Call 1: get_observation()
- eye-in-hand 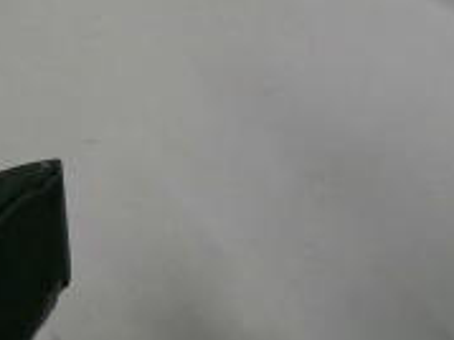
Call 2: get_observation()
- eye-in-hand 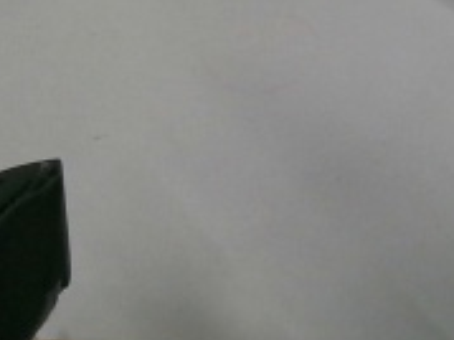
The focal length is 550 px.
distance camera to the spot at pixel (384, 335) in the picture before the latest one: 12.2 centimetres
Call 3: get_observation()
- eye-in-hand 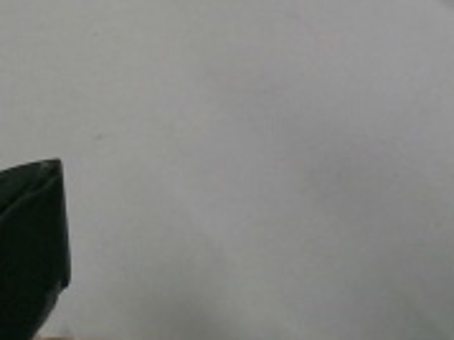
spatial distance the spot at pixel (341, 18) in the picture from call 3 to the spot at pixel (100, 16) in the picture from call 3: 8.7 centimetres
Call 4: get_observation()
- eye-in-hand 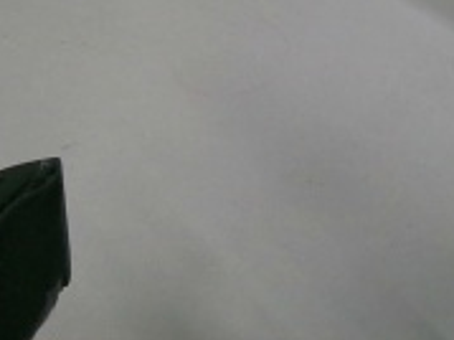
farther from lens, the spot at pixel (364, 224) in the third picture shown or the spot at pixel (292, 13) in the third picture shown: the spot at pixel (292, 13) in the third picture shown
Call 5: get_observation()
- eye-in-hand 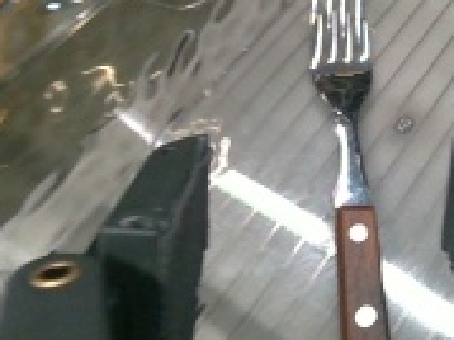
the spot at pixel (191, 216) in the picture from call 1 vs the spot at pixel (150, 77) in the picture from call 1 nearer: the spot at pixel (191, 216) in the picture from call 1
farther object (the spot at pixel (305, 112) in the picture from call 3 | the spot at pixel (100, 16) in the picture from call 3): the spot at pixel (100, 16) in the picture from call 3
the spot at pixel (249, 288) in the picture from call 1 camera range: 13.3 centimetres
